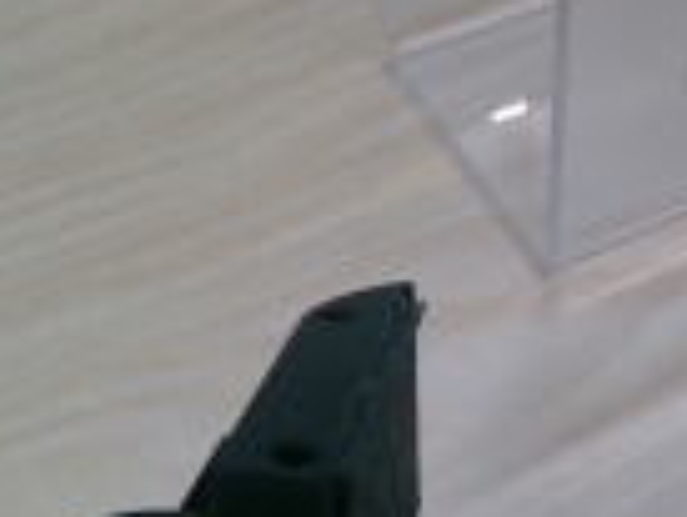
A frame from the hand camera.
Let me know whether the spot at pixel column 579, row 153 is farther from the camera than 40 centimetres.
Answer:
no
